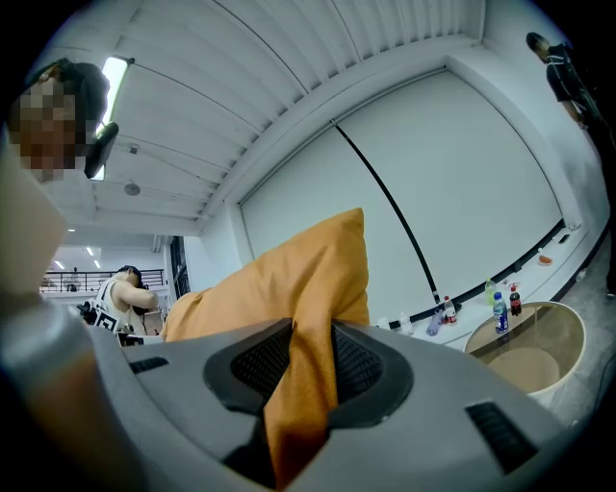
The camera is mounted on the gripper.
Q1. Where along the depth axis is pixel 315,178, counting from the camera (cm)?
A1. Estimated at 148.3 centimetres.

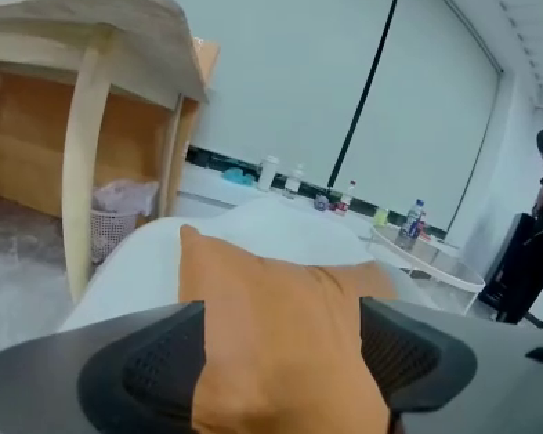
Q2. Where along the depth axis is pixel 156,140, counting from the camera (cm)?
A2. Estimated at 81.7 centimetres.

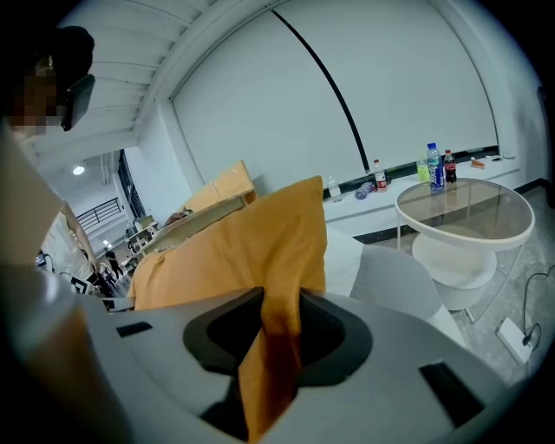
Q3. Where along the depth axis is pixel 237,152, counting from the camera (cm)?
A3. Estimated at 124.4 centimetres.

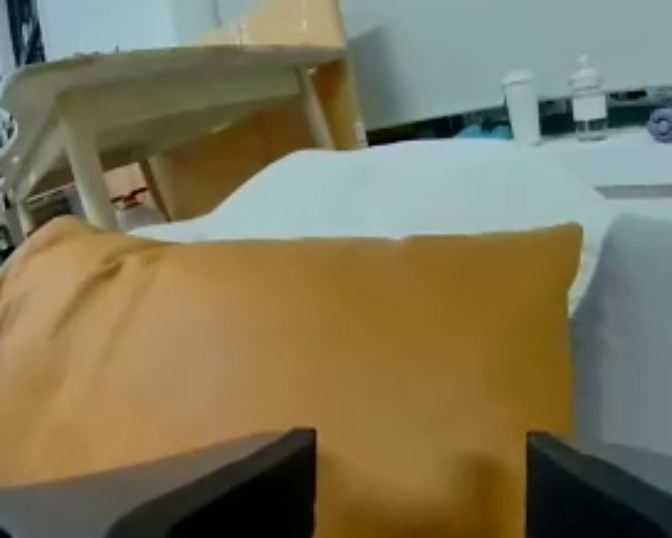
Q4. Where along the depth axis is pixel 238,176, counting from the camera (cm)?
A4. Estimated at 146.0 centimetres.

